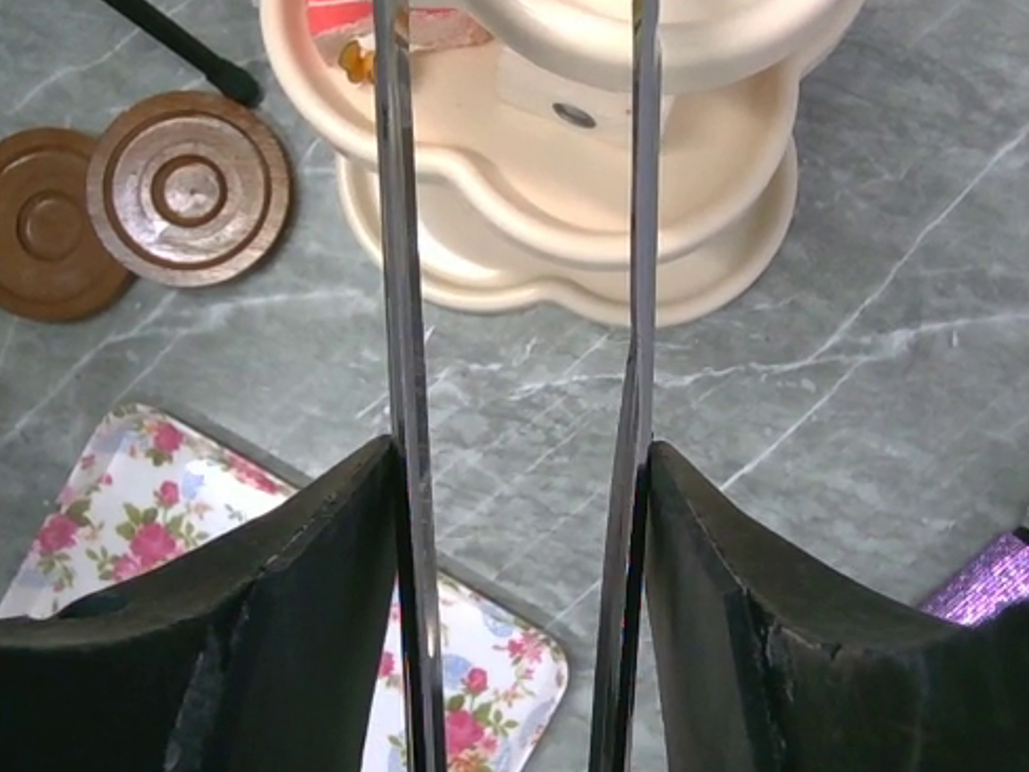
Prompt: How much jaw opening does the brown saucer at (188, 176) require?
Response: about 112 mm

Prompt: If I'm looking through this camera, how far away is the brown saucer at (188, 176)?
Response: about 459 mm

